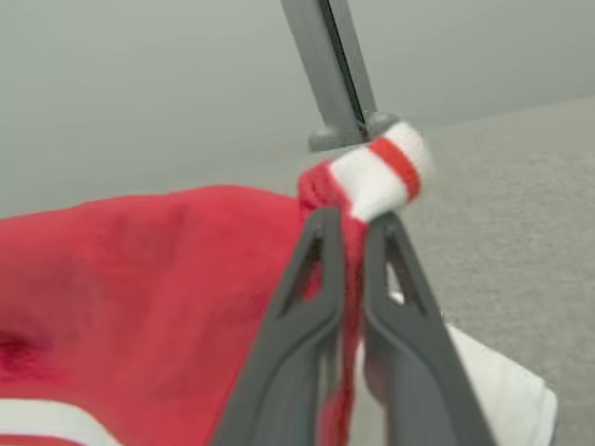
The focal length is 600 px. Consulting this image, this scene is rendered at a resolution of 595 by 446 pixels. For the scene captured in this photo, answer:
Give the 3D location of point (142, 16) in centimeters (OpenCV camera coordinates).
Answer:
(-16.7, -22.4, 65.7)

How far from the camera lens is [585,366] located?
19.2 centimetres

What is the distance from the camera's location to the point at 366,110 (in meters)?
0.69

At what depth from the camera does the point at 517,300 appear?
0.735ft

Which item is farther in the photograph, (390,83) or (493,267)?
(390,83)

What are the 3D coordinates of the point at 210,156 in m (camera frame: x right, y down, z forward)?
(-0.105, -0.082, 0.744)

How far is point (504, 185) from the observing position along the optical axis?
11.38 inches

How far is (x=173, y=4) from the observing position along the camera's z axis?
0.65 meters

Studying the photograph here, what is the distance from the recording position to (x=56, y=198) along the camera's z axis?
82.2 cm

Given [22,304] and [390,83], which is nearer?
[22,304]

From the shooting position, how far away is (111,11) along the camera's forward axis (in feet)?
2.17

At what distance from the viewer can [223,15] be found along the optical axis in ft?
2.11

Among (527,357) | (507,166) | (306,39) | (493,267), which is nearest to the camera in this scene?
(527,357)

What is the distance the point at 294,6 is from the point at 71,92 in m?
0.29

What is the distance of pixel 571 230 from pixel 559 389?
0.08 meters

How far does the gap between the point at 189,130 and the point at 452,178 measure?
0.48 meters
